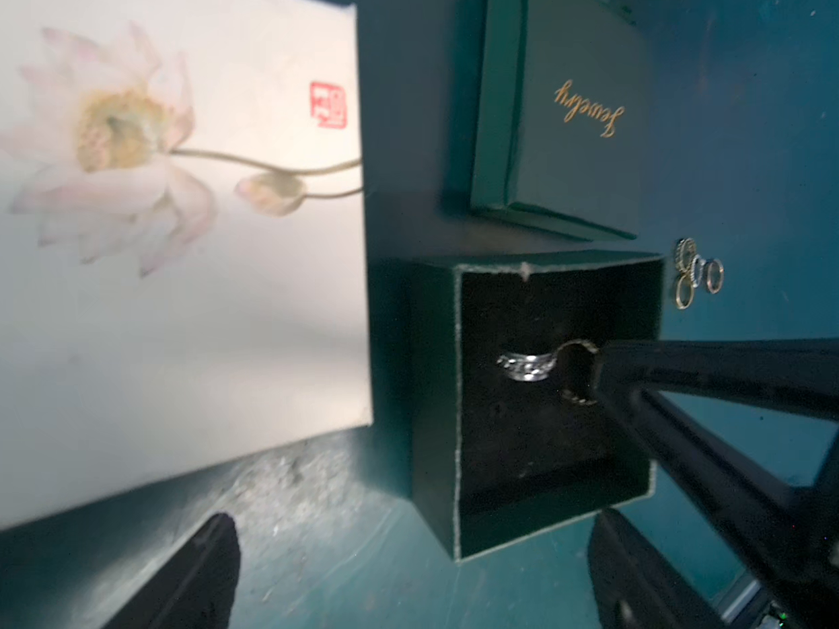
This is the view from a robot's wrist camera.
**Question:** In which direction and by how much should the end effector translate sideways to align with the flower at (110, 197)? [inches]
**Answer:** 2.0 inches to the left or so.

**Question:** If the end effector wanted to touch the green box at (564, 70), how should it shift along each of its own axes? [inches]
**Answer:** It's 2.1 inches to the right, 2.7 inches up and 4.3 inches forward in the gripper's frame.

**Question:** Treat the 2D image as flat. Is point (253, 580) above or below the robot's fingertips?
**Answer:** Point (253, 580) appears below the robot's fingertips in the 2D image.

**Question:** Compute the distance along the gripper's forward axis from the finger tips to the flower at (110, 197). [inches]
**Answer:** The flower at (110, 197): 0.4 inches.

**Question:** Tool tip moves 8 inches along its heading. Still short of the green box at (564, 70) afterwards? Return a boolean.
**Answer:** False

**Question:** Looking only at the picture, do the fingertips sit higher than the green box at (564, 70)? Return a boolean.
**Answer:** False.

